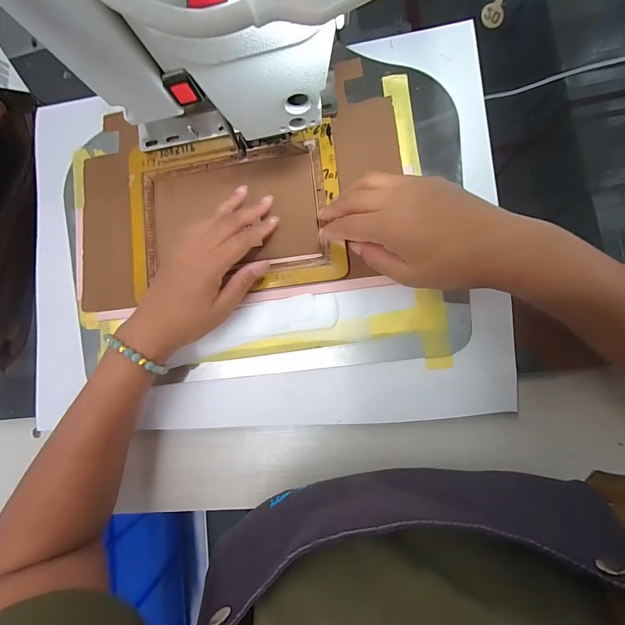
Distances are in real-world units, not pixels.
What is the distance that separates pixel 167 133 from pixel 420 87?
0.27m

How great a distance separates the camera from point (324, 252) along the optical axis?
0.32 m

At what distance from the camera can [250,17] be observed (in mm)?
128

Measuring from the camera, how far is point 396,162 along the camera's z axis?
323 millimetres

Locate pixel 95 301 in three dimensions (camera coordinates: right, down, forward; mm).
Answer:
(-243, -12, 359)

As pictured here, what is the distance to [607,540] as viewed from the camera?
16.9cm

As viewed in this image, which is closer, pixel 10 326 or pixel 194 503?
pixel 194 503

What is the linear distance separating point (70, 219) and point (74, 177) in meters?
0.05

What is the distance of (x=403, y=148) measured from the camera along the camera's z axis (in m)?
0.32

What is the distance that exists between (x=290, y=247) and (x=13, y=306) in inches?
16.18

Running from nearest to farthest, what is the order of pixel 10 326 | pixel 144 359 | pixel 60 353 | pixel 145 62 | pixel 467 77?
pixel 145 62 < pixel 144 359 < pixel 467 77 < pixel 60 353 < pixel 10 326

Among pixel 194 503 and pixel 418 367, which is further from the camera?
pixel 194 503

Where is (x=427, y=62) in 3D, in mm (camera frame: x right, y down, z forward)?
(117, -255, 328)

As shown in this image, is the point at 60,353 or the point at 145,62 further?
the point at 60,353

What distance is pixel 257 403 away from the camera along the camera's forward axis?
0.33 m

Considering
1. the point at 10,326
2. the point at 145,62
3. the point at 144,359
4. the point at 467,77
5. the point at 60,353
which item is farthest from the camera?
the point at 10,326

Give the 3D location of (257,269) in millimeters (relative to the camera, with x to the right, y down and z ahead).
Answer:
(-52, -40, 303)

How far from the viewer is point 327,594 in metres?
0.18

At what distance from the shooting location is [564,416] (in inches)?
11.46

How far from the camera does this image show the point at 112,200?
38.3cm

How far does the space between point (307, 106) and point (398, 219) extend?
0.348 ft

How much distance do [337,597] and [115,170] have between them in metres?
0.46

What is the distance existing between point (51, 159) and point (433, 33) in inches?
18.40
